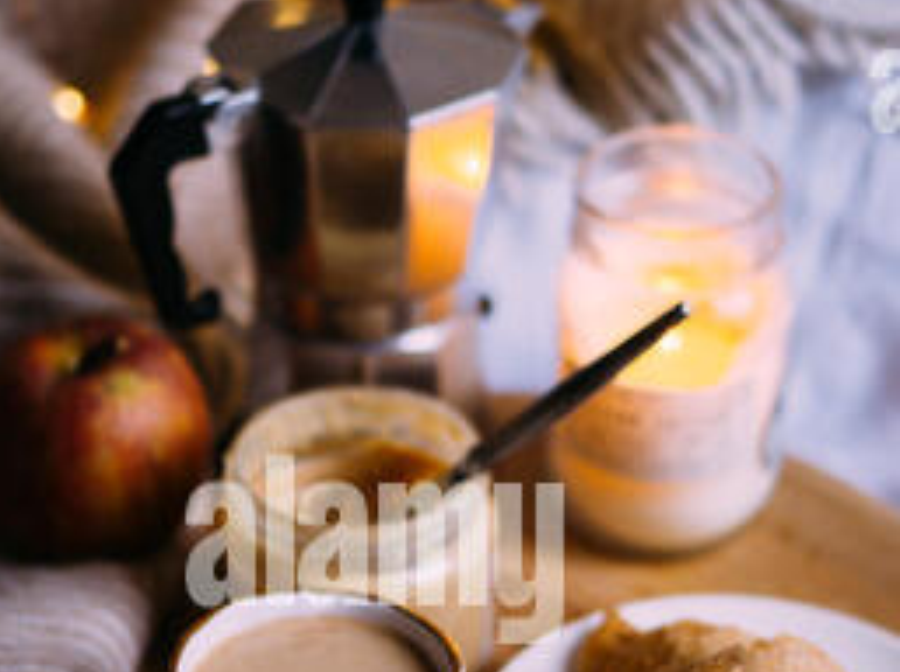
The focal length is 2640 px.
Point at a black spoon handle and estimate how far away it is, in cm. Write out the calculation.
Pixel: (562, 397)
Edge pixels: (442, 484), (688, 309)
Apparent size = sqrt((688 - 442)^2 + (484 - 309)^2) = 302 px
Physical size: about 8.2 cm
Distance from the camera = focal length * physical size / apparent size = 2640 * 8.2 / 302 = 71.7 cm
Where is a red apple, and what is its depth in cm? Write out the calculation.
Pixel: (89, 439)
Edge pixels: (33, 554), (145, 327)
Apparent size = sqrt((145 - 33)^2 + (554 - 327)^2) = 253 px
Physical size: about 7.4 cm
Distance from the camera = focal length * physical size / apparent size = 2640 * 7.4 / 253 = 77.2 cm
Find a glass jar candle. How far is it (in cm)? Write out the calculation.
Pixel: (705, 365)
Edge pixels: (667, 551), (684, 124)
Apparent size = sqrt((684 - 667)^2 + (551 - 124)^2) = 427 px
Physical size: about 12.6 cm
Distance from the camera = focal length * physical size / apparent size = 2640 * 12.6 / 427 = 77.9 cm
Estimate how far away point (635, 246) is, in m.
0.77
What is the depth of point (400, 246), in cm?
79.1
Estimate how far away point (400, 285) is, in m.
0.80
